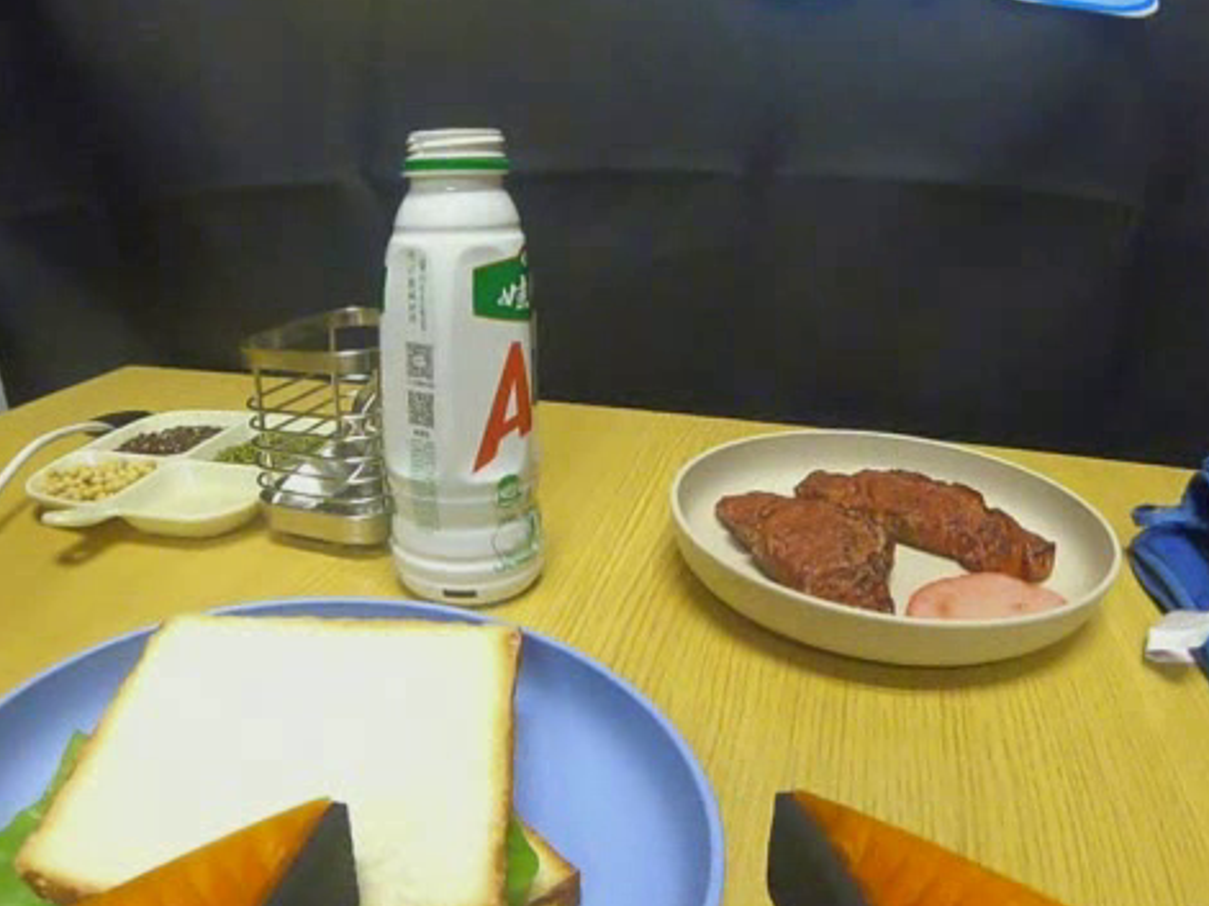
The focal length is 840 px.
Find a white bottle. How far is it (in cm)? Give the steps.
Pixel: (463, 376)
Opposite edges: (380, 370), (531, 363)
Apparent size = √((531 - 380)² + (370 - 363)²) = 151 px
Actual size ≈ 5.6 cm
Distance from the camera = focal length · actual size / apparent size = 840 · 5.6 / 151 = 31.2 cm
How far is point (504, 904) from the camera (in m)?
0.153
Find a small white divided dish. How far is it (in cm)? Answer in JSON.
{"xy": [157, 473], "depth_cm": 41.9}
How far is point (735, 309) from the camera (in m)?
0.616
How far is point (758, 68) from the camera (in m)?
0.542
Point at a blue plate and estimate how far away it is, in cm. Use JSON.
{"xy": [635, 812], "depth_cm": 20.7}
